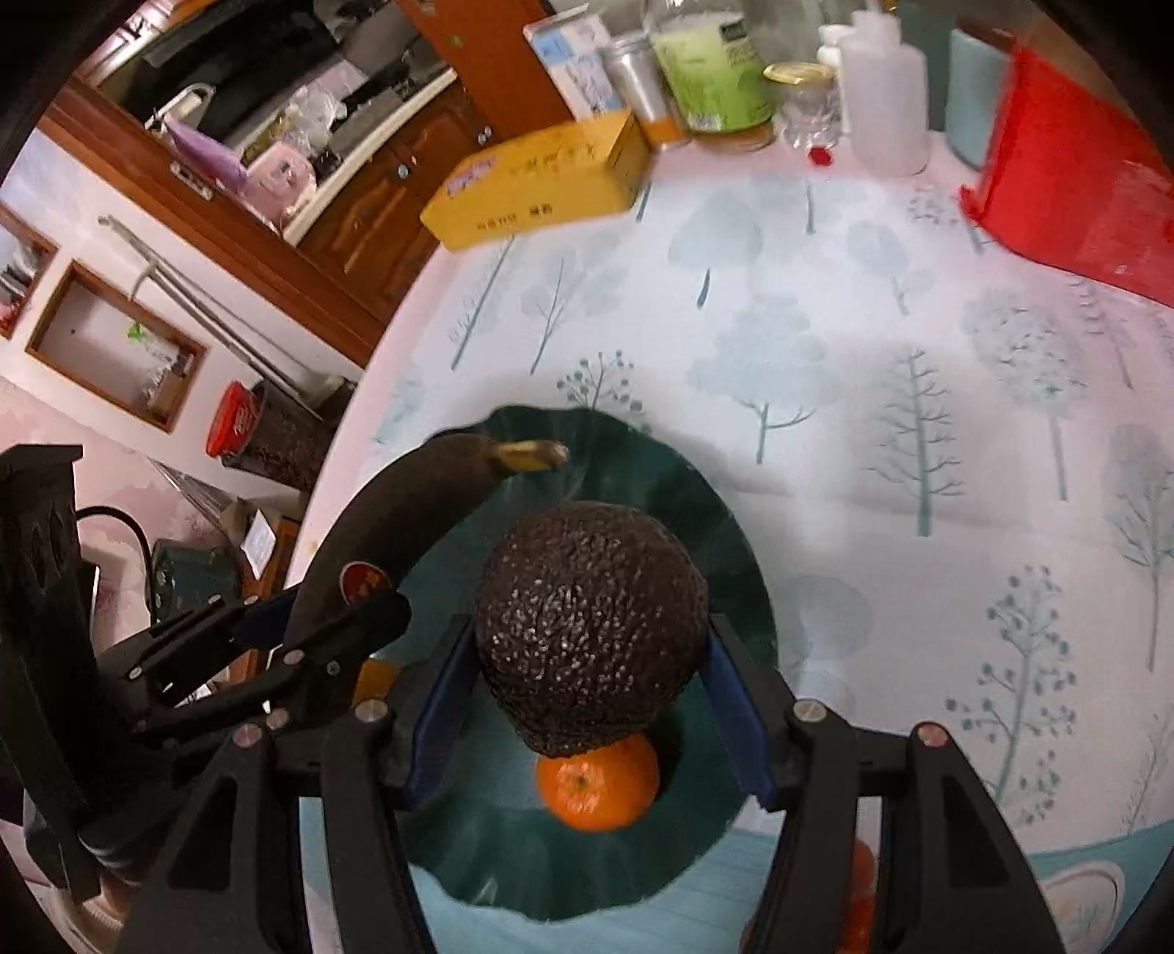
Q1. Distance of the dark green scalloped plate near x=486, y=836 relative to the yellow box near x=572, y=170?
Options: 55.8 cm | 39.5 cm
A1. 39.5 cm

Q2. checking depth order, the avocado near x=593, y=617 or the dark green scalloped plate near x=486, y=836 nearer the camera?
Options: the dark green scalloped plate | the avocado
A2. the avocado

Q3. Give your best guess for how wide the avocado near x=593, y=617 is.
Options: 6.0 cm | 11.7 cm | 3.0 cm | 22.9 cm
A3. 6.0 cm

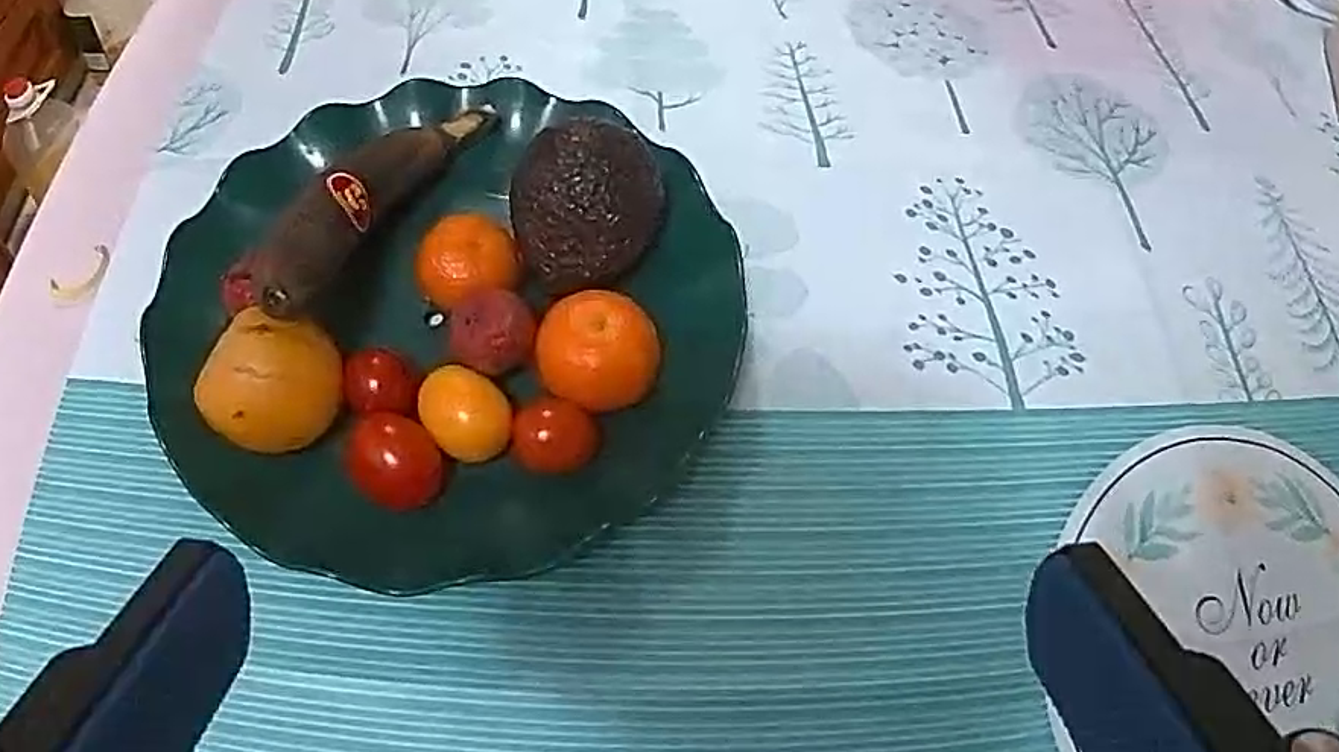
Q4. Distance of the dark green scalloped plate near x=500, y=521 relative to the small orange near x=595, y=350?
Options: 3.8 cm | 1.2 cm | 6.8 cm | 2.2 cm
A4. 6.8 cm

Q5. Give your best guess for how wide the small orange near x=595, y=350 is.
Options: 4.4 cm | 2.4 cm
A5. 4.4 cm

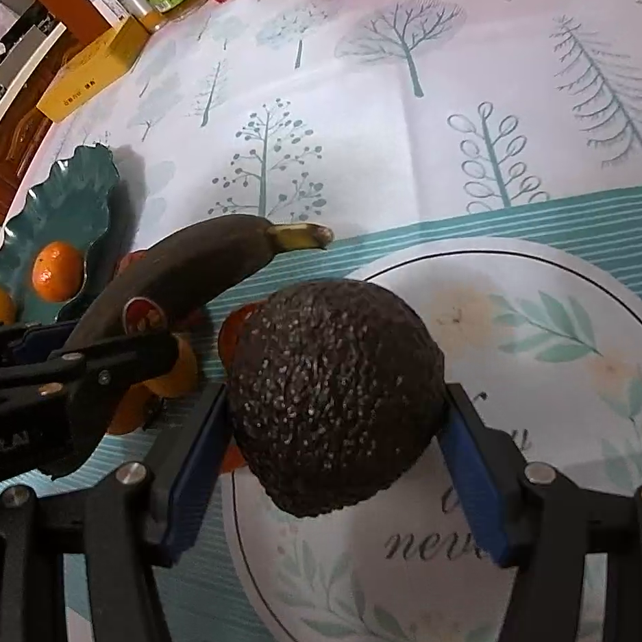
Q6. Distance of the yellow box near x=117, y=48 relative to the avocado near x=338, y=392?
Options: 94.0 cm | 160.3 cm | 55.1 cm
A6. 55.1 cm

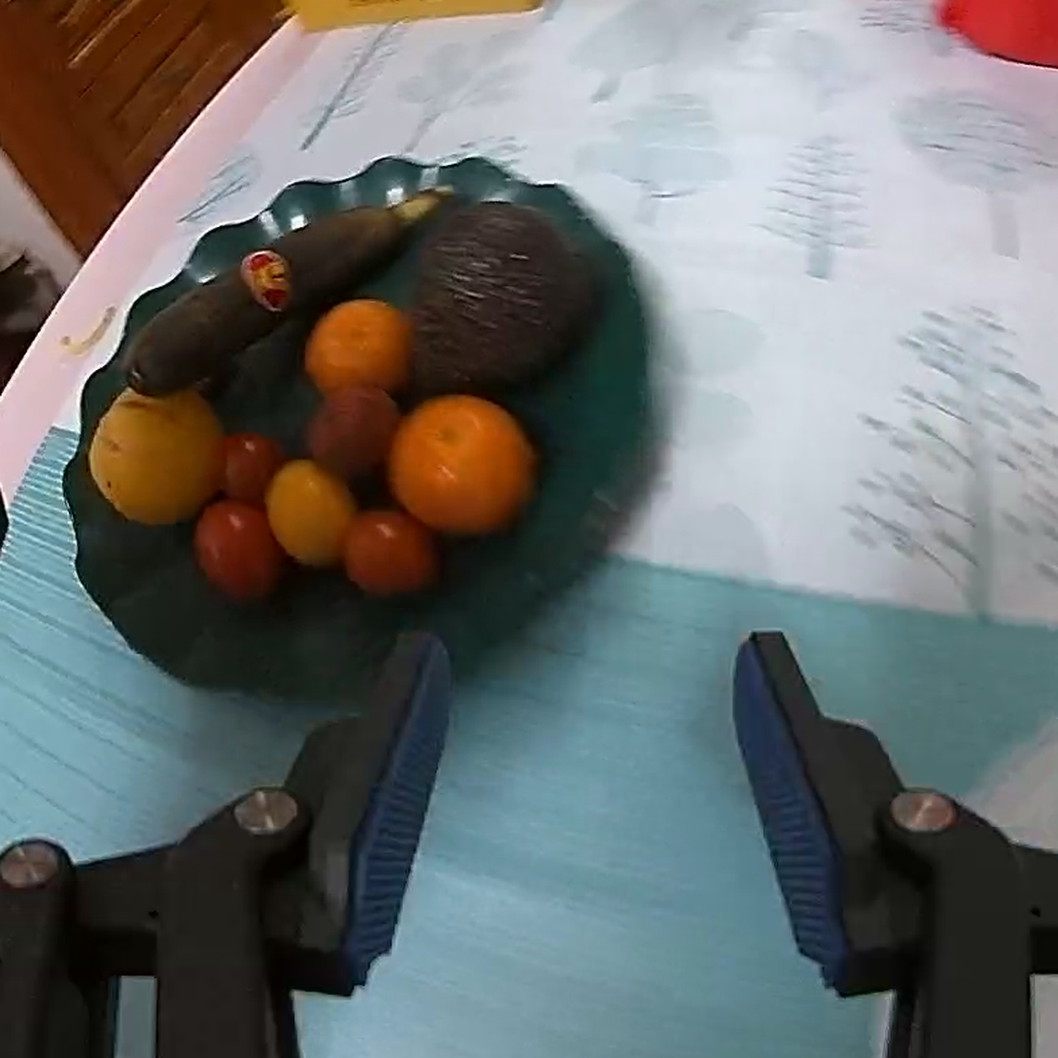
Q7. Distance of the teal placemat near x=597, y=1054 relative to the dark green scalloped plate near x=319, y=633?
Options: 30.7 cm | 8.1 cm | 15.8 cm | 4.1 cm
A7. 15.8 cm

